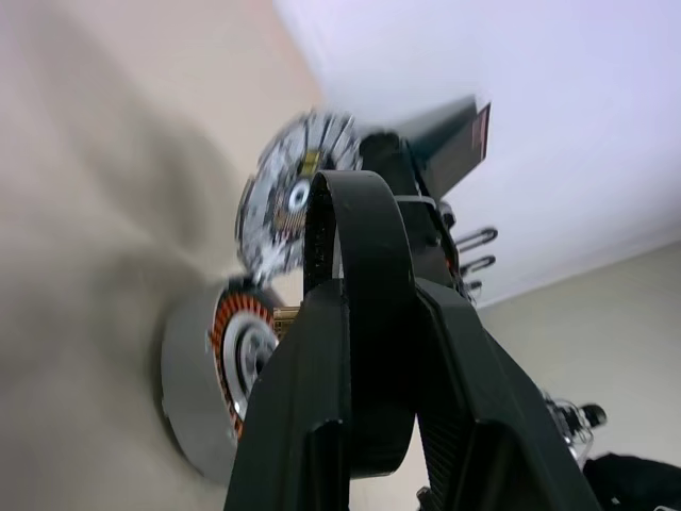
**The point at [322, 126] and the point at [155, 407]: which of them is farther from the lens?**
the point at [322, 126]

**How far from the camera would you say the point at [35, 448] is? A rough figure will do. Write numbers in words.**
one hundred six millimetres

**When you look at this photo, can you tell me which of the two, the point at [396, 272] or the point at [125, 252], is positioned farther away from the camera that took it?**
the point at [125, 252]

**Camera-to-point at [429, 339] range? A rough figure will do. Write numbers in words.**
seventy-two millimetres

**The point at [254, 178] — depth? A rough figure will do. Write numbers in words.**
one hundred sixty-eight millimetres

